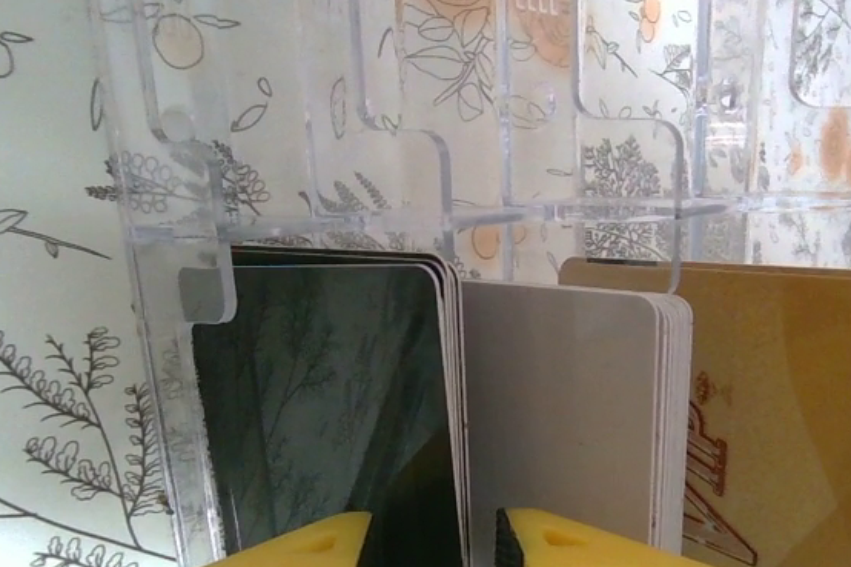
Q1. Is there a pale card in view? Reply YES or NO.
A1. YES

Q2. If we only count the gripper's forward direction, how far is the dark card at (323,404) from the fingertips? In cm, please. Digits only.
A2. 1.0

